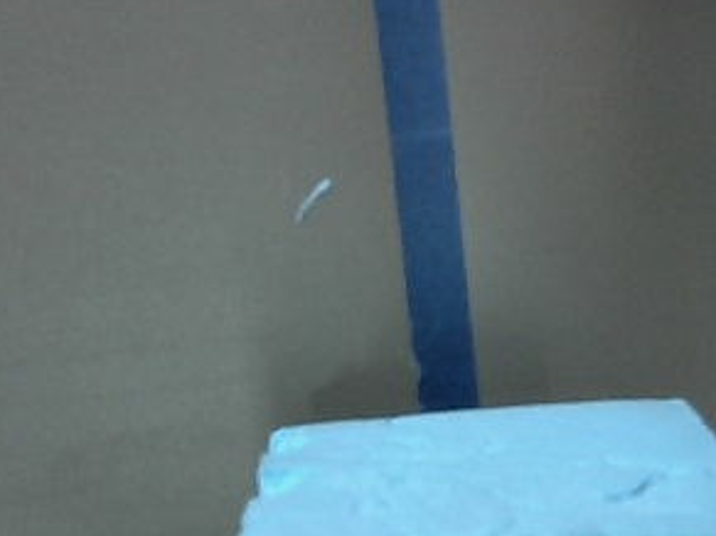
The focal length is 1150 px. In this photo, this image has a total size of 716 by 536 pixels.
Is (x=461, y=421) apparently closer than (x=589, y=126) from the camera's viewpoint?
Yes

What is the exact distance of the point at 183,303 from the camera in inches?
7.74

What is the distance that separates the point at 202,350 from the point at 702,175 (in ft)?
0.291

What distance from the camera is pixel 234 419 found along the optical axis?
20.0 cm

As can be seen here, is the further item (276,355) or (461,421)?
(276,355)

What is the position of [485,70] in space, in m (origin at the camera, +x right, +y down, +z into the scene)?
(0.021, -0.032, 0.187)

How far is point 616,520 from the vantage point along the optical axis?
0.120 metres

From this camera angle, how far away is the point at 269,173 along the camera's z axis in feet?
0.630

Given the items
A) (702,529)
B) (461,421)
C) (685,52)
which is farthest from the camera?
(685,52)

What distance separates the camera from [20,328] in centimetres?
19.9

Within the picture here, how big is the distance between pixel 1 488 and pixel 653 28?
135 mm

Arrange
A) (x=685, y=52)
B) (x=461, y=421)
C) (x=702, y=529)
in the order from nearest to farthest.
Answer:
1. (x=702, y=529)
2. (x=461, y=421)
3. (x=685, y=52)

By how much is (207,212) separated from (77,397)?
0.040 metres

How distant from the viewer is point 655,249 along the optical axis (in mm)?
191

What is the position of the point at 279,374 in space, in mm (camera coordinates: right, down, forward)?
(-13, 18, 198)

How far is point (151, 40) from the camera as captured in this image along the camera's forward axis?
0.621ft

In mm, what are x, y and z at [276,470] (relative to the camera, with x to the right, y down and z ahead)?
(-10, 25, 139)

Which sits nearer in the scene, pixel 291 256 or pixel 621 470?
pixel 621 470

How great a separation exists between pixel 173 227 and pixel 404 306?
0.040 m

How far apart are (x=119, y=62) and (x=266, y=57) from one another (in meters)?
0.024

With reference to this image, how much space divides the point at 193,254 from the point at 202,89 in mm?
27

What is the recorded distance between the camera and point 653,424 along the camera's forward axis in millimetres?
147

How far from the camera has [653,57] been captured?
185 millimetres
